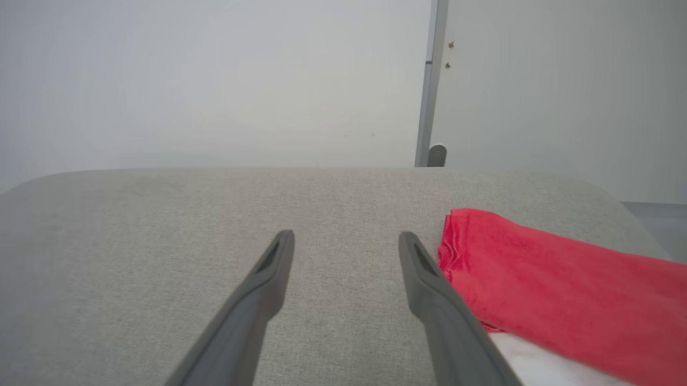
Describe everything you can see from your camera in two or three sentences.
A red piece of cloth lies on a grey surface at the right, with something white partly visible below it. My two grey gripper fingers reach in from the bottom of the view and are apart with nothing between them. Behind the surface are plain pale panels with a grey vertical strip between them.
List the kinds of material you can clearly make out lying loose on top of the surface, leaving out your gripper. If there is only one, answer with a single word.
Cloth
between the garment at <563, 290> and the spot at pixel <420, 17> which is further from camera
spot at pixel <420, 17>
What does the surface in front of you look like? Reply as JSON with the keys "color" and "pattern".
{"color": "grey", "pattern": "finely speckled"}
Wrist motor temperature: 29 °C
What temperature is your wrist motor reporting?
My wrist motor is reporting 29 °C.
